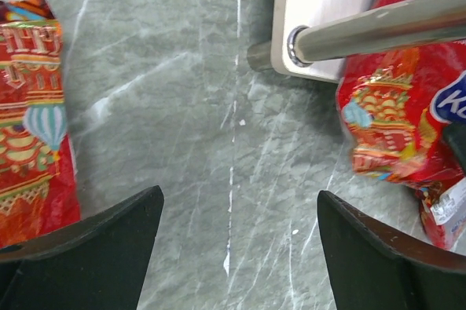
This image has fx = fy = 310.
Seen from the camera, the red candy bag @ (39, 204) lies at a depth of seventeen centimetres.
I need to move sideways to line up with the red candy bag @ (39, 204), and the move is eleven centimetres left.
